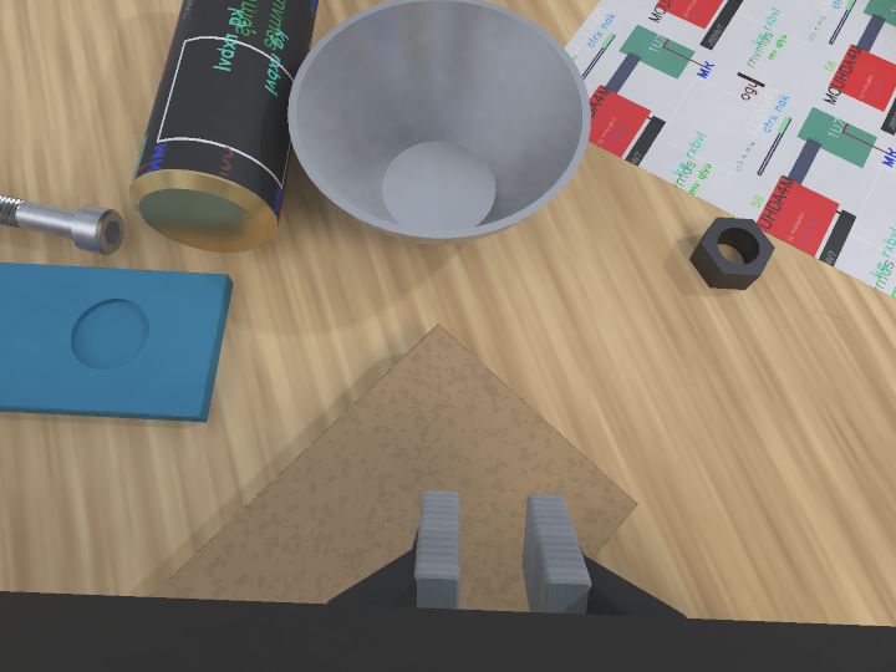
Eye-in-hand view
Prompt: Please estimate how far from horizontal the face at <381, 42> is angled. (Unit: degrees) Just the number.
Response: 65

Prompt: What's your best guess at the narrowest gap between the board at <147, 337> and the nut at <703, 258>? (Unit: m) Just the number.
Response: 0.189

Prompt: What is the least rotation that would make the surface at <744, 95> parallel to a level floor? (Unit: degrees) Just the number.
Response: 0

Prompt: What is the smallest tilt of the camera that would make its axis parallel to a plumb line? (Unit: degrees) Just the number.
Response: 21

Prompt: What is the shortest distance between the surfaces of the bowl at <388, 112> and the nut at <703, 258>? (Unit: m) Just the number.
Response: 0.067

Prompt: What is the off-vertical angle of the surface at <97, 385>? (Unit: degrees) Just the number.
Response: 90

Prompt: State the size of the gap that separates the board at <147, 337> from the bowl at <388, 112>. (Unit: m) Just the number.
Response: 0.056

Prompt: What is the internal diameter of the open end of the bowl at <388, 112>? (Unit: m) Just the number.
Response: 0.102

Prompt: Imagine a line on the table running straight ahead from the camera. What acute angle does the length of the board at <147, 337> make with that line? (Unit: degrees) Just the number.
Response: 90

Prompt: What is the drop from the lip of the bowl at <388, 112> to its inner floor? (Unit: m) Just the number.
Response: 0.050

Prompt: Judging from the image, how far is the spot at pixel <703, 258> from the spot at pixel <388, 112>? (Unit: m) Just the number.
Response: 0.143

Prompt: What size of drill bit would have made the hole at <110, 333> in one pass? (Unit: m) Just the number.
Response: 0.029

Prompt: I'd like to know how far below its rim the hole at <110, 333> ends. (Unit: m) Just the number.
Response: 0.003

